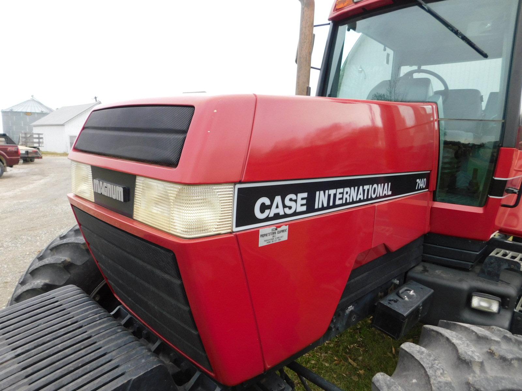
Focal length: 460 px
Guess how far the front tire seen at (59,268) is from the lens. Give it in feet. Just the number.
10.7

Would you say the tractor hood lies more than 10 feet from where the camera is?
nope

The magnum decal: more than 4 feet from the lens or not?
yep

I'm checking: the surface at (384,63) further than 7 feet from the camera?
yep

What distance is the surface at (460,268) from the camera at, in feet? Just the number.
11.0

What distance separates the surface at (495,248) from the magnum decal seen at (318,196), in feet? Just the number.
6.5

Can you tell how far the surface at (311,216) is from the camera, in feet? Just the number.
7.4

